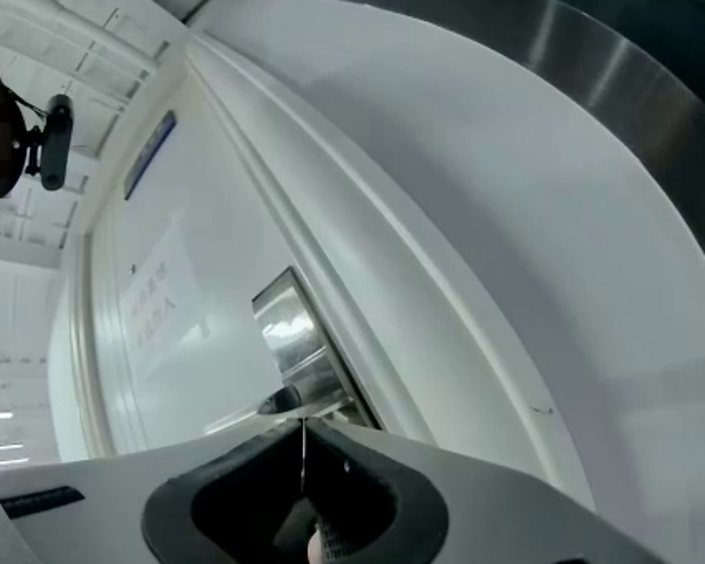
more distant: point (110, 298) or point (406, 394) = point (110, 298)
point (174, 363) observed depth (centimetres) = 33.0
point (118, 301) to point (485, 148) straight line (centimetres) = 76.2
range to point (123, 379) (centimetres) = 39.8
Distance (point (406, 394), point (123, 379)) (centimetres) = 62.4
